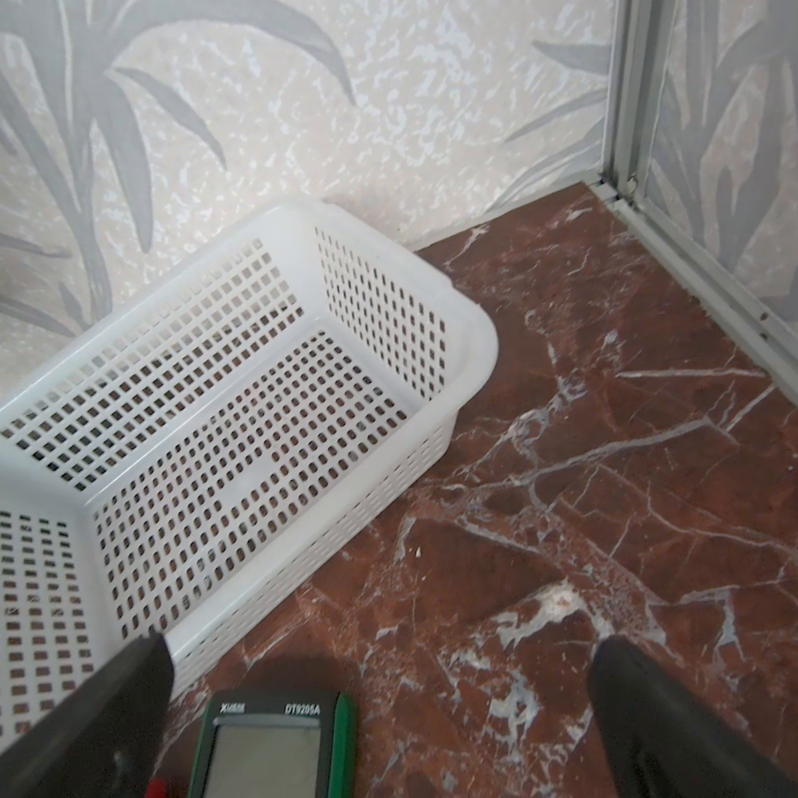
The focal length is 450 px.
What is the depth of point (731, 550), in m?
0.245
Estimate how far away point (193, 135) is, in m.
0.388
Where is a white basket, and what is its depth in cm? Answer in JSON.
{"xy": [159, 486], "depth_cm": 38.3}
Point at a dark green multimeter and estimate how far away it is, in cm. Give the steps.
Pixel: (278, 738)
Opposite edges: (198, 743), (355, 743)
Size in pixels = 355 - 198 = 157 px
True size ~ 8.8 cm
Distance from the camera = focal length * true size / size in pixels = 450 * 8.8 / 157 = 25.2 cm
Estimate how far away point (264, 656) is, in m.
0.290
